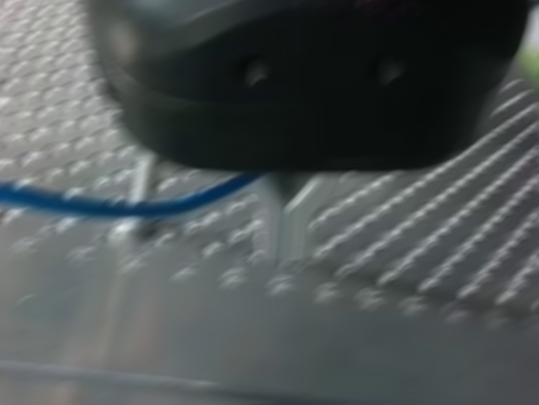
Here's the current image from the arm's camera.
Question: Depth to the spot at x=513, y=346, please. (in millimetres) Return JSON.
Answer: {"estimate_mm": 262}

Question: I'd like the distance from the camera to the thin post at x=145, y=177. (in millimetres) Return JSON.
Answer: {"estimate_mm": 234}

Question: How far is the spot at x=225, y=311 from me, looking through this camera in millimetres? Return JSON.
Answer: {"estimate_mm": 225}

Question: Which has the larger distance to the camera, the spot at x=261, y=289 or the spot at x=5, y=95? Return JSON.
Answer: {"estimate": "spot at x=5, y=95"}

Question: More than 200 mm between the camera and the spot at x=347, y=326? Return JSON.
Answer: {"estimate": true}

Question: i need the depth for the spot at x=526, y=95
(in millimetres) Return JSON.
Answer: {"estimate_mm": 528}

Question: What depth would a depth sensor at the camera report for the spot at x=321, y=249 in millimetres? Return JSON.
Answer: {"estimate_mm": 274}

